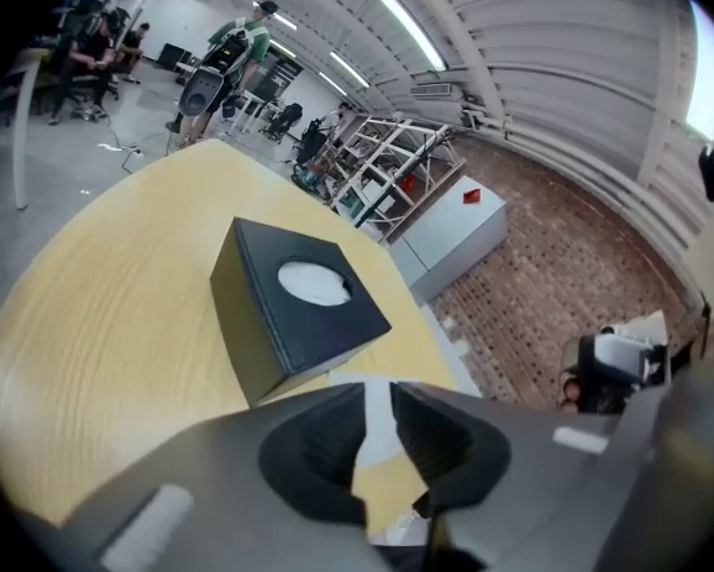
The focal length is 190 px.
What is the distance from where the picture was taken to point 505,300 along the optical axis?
1.438 metres

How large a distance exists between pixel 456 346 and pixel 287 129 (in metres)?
6.006

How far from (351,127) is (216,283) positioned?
312.06 inches

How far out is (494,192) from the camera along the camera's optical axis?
1753 millimetres

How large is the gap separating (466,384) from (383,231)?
2.408 metres

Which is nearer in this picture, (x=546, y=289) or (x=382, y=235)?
(x=546, y=289)

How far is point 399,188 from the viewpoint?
88.47 inches

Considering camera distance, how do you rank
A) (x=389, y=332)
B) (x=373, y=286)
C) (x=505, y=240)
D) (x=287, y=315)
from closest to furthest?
(x=287, y=315) → (x=389, y=332) → (x=373, y=286) → (x=505, y=240)

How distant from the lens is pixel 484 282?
5.370 ft

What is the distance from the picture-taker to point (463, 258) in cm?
156.0

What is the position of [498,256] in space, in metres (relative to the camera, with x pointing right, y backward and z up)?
(1.434, -1.589, 0.316)

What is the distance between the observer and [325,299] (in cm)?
13.7

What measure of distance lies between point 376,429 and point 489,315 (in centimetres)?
184.4

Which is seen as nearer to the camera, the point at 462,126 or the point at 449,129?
the point at 462,126

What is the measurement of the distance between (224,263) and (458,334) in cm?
199.6

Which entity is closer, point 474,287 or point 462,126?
point 474,287

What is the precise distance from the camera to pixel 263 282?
0.110m

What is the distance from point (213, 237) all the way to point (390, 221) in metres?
2.723

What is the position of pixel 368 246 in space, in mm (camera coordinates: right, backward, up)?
(35, -556, 120)

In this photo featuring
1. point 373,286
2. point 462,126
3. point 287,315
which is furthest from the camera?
point 462,126

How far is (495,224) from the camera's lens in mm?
1309

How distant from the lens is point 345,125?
5649 millimetres

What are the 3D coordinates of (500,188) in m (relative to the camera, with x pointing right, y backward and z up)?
(1.672, -1.699, 1.185)
